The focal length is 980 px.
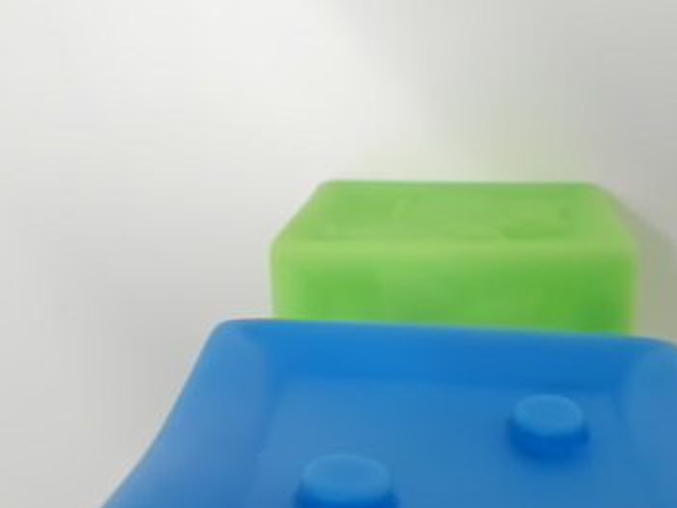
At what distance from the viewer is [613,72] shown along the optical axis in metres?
0.19

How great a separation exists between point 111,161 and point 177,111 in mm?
17

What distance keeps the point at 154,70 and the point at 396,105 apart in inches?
1.84

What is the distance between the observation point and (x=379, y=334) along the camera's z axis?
0.10 meters

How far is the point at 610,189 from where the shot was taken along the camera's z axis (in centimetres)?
19.1

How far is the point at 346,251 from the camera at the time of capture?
150 millimetres

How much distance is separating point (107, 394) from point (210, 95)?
0.219ft

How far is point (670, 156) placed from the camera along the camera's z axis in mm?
188

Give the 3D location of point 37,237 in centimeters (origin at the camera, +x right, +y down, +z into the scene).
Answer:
(-6.0, -0.3, 20.8)

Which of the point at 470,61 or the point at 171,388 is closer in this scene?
the point at 470,61

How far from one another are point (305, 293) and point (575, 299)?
0.04 m

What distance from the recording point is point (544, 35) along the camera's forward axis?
0.610 feet

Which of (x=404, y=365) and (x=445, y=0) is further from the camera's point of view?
(x=445, y=0)

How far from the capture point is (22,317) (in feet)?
0.69

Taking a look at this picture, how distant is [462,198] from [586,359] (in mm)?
80

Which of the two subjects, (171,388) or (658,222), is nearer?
(658,222)

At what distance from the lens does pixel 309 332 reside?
4.12 inches

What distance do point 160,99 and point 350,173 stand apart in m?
0.04

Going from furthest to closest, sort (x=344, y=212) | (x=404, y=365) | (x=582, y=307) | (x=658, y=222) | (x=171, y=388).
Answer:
(x=171, y=388)
(x=658, y=222)
(x=344, y=212)
(x=582, y=307)
(x=404, y=365)

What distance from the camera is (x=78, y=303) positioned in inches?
8.26

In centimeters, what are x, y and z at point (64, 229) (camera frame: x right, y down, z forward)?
(-5.4, -0.5, 20.7)

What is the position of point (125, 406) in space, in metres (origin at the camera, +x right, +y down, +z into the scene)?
(-0.045, 0.032, 0.214)

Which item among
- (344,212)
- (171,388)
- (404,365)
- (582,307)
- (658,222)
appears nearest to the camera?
(404,365)
